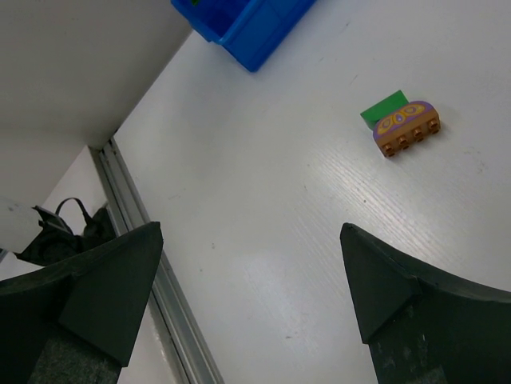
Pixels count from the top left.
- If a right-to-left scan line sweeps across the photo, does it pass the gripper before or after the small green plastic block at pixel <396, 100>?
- After.
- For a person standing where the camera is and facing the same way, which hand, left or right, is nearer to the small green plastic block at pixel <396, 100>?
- Right.
